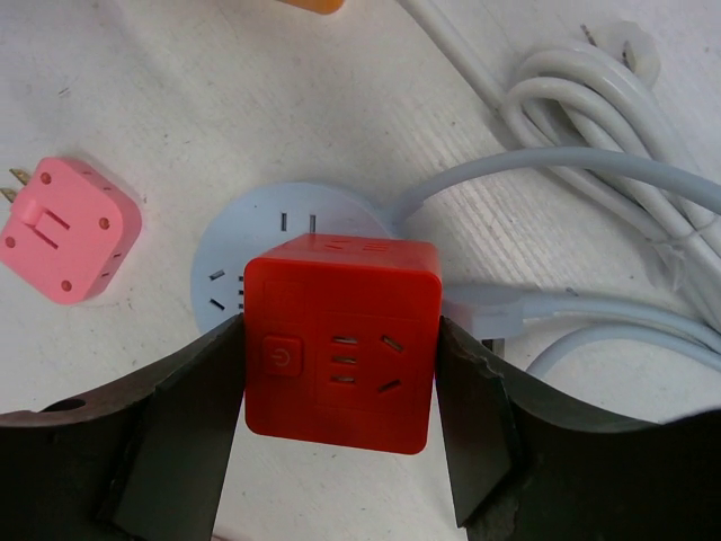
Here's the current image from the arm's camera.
What's the range from the camera to pixel (635,294)? -> The camera is 8.1 in from pixel (635,294).
Guess how far pixel (450,186) is from the lens. -> Close to 8.2 in.
Quick check: how far is pixel (82,355) from pixel (355,120)? -> Close to 7.8 in.
Pixel (5,171) vs pixel (419,91), which is nearer the lens? -> Pixel (419,91) is the nearer one.
Tell me how far it is between pixel (5,171) and pixel (419,91). -> roughly 8.7 in
is pixel (193,247) closer than 20 in to the camera
True or false? -> True.
